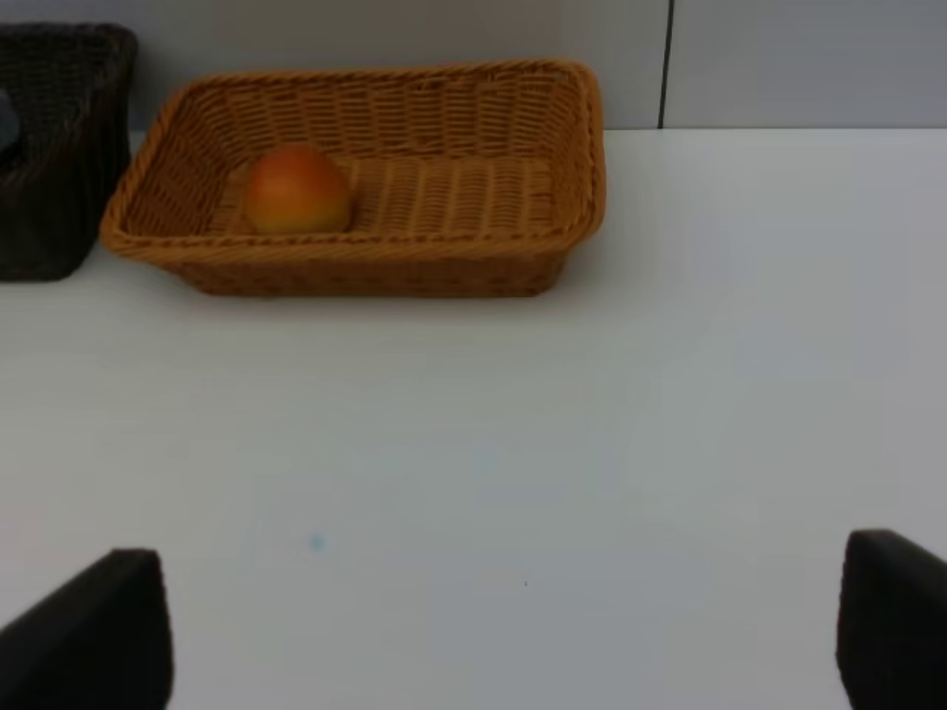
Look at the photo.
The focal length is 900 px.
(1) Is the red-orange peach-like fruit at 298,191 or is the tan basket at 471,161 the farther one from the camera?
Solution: the tan basket
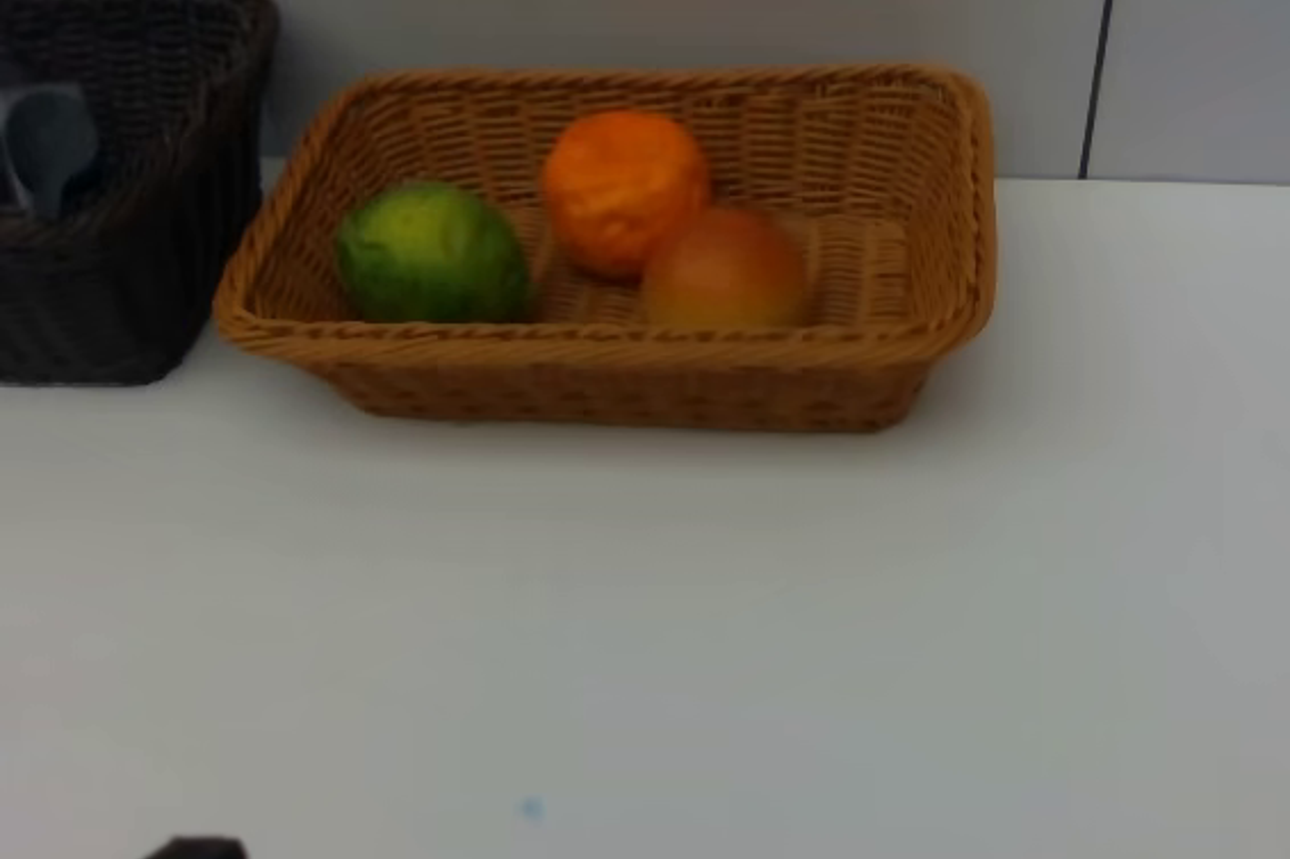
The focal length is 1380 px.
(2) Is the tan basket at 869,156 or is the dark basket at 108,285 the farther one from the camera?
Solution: the tan basket
